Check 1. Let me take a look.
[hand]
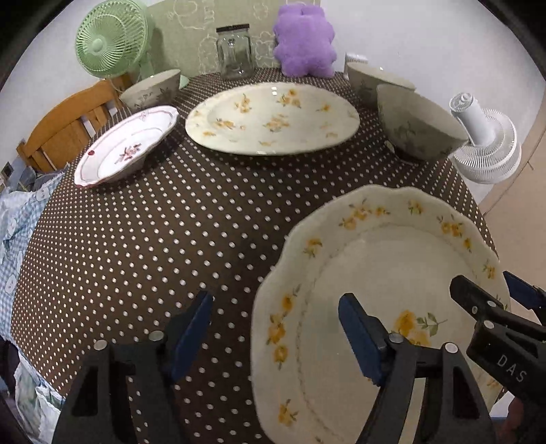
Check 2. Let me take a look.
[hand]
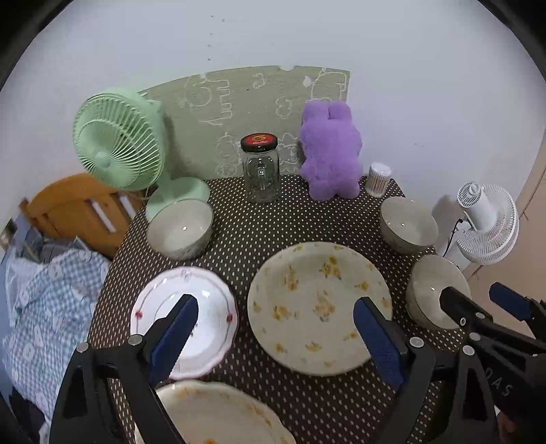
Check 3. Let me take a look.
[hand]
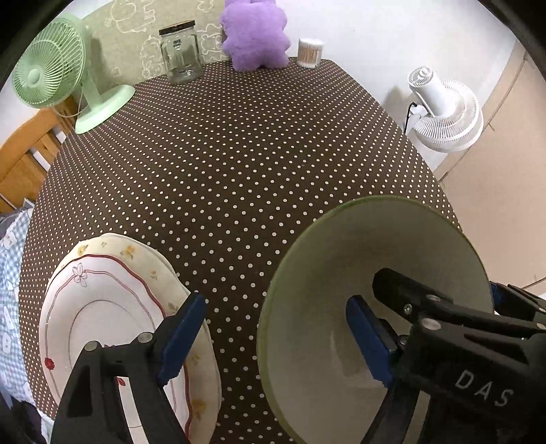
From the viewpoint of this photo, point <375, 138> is 26 cm away.
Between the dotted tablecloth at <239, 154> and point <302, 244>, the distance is 18 cm.
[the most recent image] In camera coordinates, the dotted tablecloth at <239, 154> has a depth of 23 cm.
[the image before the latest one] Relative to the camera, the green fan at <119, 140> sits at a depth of 22 cm.
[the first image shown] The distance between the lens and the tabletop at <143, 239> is 16 cm.
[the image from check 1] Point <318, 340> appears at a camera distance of 11 cm.
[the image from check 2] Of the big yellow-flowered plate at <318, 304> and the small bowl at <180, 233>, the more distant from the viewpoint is the small bowl.
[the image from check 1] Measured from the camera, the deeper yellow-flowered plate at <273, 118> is 24 cm away.
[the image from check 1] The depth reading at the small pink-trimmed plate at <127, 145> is 24 cm.
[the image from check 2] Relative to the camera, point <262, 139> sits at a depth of 37 cm.
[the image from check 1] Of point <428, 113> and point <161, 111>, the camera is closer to point <428, 113>.
